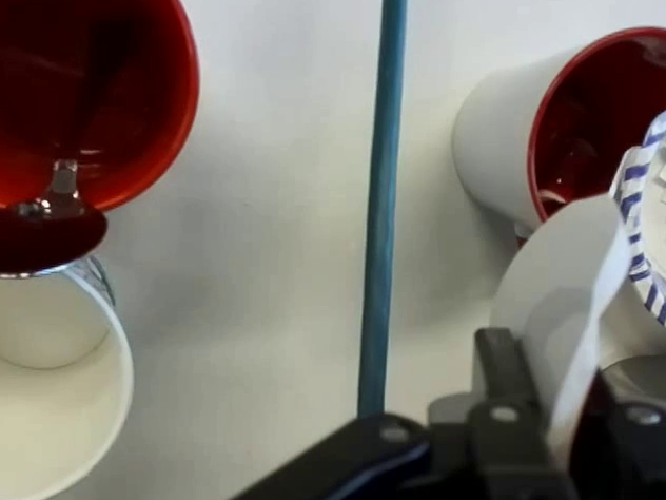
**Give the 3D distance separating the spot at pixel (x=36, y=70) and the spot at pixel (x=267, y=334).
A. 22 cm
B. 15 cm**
B

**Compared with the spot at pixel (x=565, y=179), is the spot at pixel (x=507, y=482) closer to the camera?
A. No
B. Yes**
B

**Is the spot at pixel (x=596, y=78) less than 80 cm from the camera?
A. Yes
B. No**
A

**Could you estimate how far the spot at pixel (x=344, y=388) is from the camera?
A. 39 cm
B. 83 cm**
A

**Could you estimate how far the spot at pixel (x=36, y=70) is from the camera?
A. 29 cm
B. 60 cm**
A

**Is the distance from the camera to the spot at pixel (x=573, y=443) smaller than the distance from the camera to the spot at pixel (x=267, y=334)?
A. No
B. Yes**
B

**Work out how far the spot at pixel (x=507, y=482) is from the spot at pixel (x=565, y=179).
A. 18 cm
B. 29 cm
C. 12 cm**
B

